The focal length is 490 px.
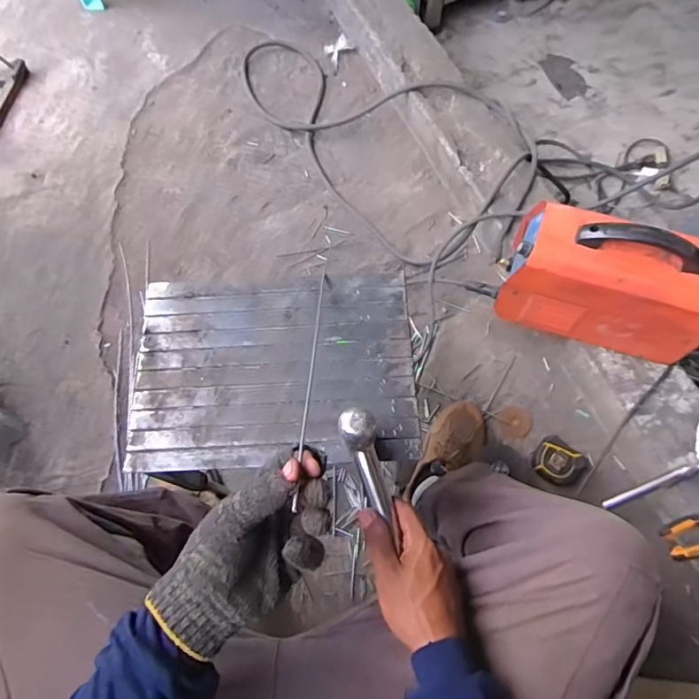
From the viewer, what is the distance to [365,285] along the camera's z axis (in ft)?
2.146

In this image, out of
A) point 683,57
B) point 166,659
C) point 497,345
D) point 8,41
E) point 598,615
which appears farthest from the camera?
point 683,57

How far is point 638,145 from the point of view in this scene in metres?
1.579

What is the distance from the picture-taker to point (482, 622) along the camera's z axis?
1.493ft

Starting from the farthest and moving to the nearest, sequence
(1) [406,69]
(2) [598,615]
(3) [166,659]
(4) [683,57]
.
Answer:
1. (4) [683,57]
2. (1) [406,69]
3. (2) [598,615]
4. (3) [166,659]

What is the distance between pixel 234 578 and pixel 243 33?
5.341 feet

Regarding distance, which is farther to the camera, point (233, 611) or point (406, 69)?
point (406, 69)

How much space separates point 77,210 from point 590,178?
4.905 feet

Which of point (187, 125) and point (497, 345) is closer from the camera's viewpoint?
point (497, 345)

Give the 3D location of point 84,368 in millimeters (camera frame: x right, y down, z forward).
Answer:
(-573, 41, 1061)

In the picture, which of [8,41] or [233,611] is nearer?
[233,611]

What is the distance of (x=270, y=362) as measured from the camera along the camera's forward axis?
62.3 centimetres

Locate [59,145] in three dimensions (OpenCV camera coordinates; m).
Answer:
(-0.792, -0.558, 1.341)

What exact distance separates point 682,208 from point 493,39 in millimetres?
929

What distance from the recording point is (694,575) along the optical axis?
83.5 centimetres

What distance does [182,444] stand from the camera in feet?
1.893

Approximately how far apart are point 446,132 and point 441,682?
110.3 centimetres

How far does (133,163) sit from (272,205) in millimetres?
417

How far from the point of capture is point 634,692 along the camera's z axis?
0.565 m

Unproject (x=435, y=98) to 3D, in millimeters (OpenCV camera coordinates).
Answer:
(208, -606, 1184)

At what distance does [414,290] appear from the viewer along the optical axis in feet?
3.622

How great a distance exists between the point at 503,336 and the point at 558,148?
928 mm

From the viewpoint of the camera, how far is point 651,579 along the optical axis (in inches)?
17.41
